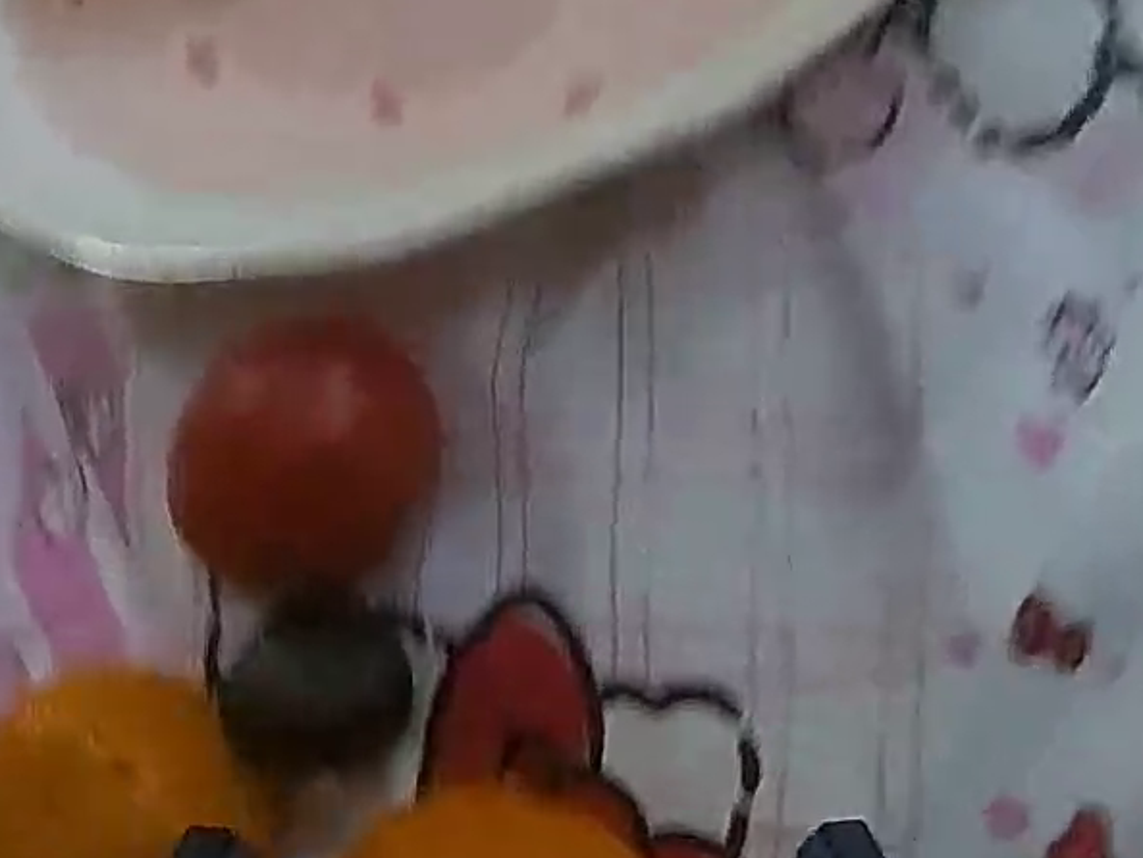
Between the claim that the tangerine at [87, 785] is further left than the small dark round fruit at [322, 691] and the claim that the small dark round fruit at [322, 691] is further left than the tangerine at [87, 785], which is correct, the first claim or the second claim?
[1] the first claim [2] the second claim
=> 1
If the tangerine at [87, 785] and the small dark round fruit at [322, 691] are sorted by x with reverse=True, which ends up last, the small dark round fruit at [322, 691] or the tangerine at [87, 785]?
[1] the tangerine [2] the small dark round fruit
=> 1
